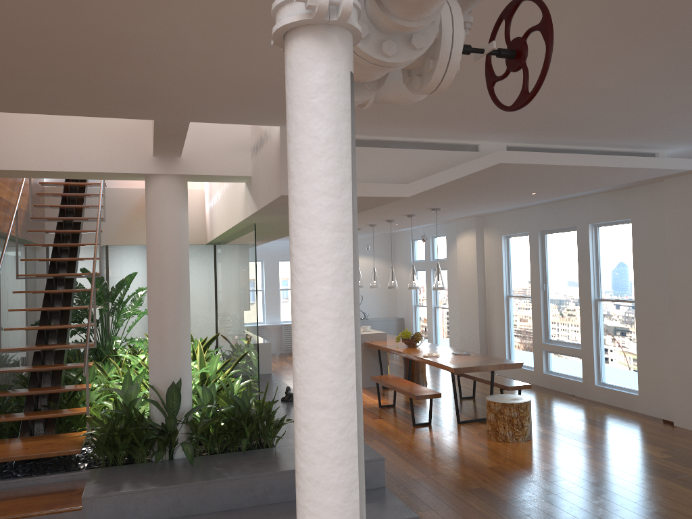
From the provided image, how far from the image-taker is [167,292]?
4663 mm

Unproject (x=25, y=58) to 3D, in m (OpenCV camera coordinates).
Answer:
(-1.36, -0.85, 2.55)

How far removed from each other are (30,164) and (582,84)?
12.3 ft

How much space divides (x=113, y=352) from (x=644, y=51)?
21.4ft

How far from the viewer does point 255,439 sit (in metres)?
4.88

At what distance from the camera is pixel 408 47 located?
3.80 feet

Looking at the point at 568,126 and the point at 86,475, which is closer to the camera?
the point at 568,126

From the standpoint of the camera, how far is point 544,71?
1316 mm

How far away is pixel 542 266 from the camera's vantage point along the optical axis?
897cm

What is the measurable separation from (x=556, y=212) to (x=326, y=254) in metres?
8.32

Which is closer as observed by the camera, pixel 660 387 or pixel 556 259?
pixel 660 387

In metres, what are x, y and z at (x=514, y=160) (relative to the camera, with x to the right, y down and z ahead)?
(1.23, -0.72, 4.36)

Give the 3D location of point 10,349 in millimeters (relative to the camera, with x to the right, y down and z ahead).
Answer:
(-2963, 791, 5293)

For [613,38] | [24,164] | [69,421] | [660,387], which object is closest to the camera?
[613,38]

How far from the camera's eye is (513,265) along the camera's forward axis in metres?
9.80

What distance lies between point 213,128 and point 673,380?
18.1ft

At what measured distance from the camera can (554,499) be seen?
14.9 feet

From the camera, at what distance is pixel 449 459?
561 centimetres

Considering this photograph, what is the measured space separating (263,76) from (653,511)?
3985mm

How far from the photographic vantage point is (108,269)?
8591 millimetres

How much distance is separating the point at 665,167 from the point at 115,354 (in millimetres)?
6184

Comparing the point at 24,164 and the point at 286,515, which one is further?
the point at 24,164

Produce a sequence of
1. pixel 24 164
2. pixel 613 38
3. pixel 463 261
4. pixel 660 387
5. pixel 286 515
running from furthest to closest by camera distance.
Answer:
pixel 463 261
pixel 660 387
pixel 24 164
pixel 286 515
pixel 613 38
